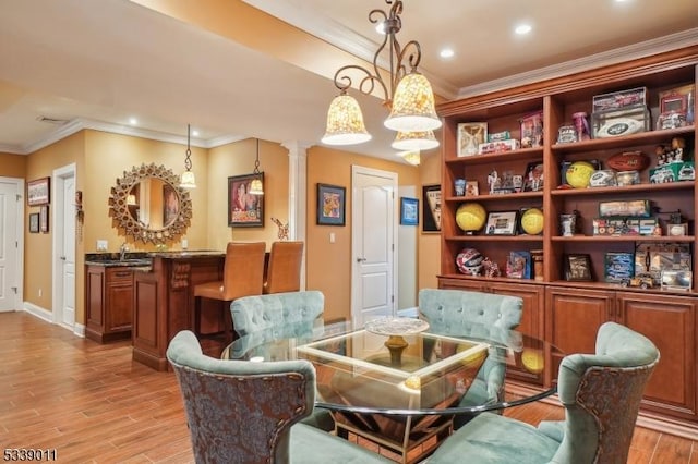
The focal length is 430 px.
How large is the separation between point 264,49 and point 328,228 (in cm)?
289

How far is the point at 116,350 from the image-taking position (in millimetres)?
4570

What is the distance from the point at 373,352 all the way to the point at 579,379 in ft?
3.35

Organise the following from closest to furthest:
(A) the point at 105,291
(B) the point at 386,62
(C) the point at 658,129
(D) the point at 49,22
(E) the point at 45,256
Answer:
(D) the point at 49,22 < (C) the point at 658,129 < (B) the point at 386,62 < (A) the point at 105,291 < (E) the point at 45,256

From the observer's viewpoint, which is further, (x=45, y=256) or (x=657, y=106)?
(x=45, y=256)

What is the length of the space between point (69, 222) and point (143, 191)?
3.39 ft

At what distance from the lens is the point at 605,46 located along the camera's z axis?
3.19 meters

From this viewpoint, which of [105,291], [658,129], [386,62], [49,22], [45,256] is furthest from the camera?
[45,256]

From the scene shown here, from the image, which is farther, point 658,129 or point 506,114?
point 506,114

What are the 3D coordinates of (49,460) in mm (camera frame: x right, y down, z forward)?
(-1607, 1227, 2316)

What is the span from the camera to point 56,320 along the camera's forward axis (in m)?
5.87

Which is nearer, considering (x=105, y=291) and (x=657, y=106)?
(x=657, y=106)

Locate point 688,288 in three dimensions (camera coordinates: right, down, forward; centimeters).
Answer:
(211, 35, 267)

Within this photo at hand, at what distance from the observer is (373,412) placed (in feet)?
4.44

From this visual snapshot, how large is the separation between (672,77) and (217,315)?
4333mm

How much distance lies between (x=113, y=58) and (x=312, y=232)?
2.86m

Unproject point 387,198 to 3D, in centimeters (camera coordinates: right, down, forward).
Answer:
(54, -47, 606)

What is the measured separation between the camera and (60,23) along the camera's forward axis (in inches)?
85.6

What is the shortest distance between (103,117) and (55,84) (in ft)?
7.07

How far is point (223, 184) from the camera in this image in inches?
242

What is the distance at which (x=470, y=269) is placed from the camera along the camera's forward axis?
3.68 meters

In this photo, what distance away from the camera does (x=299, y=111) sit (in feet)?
12.3

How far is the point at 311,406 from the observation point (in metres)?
1.04
